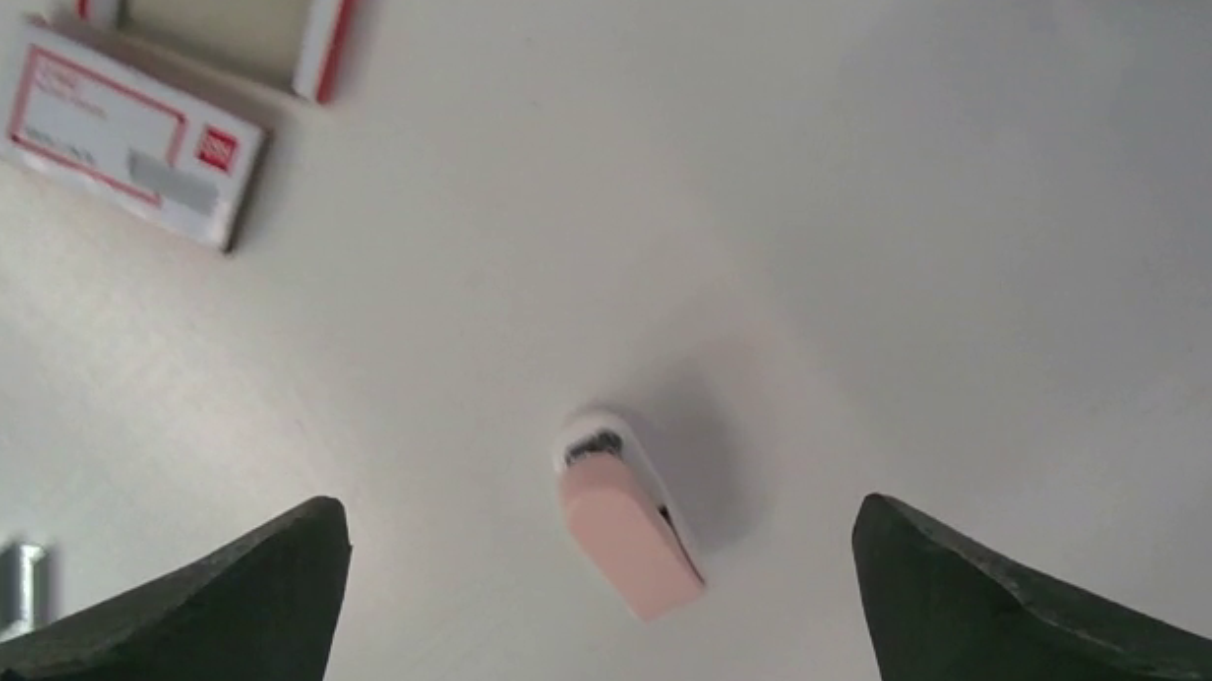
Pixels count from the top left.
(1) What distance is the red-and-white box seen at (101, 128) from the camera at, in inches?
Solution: About 9.1 inches.
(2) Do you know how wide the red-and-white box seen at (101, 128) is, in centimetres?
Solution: About 3.6 centimetres.
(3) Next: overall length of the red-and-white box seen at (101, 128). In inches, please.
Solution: About 2.7 inches.
